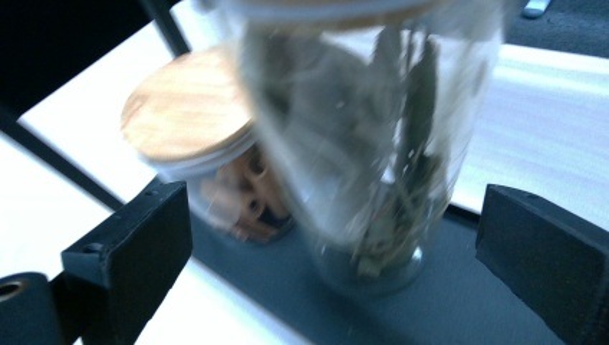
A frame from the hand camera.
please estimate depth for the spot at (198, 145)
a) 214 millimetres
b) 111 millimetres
b
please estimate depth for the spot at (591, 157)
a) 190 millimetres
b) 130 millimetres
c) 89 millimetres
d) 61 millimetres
a
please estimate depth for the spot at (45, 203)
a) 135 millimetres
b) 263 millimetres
b
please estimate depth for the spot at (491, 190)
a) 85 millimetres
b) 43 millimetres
a
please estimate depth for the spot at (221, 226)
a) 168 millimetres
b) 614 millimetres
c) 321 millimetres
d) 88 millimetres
a
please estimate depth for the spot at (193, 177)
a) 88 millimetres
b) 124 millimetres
b
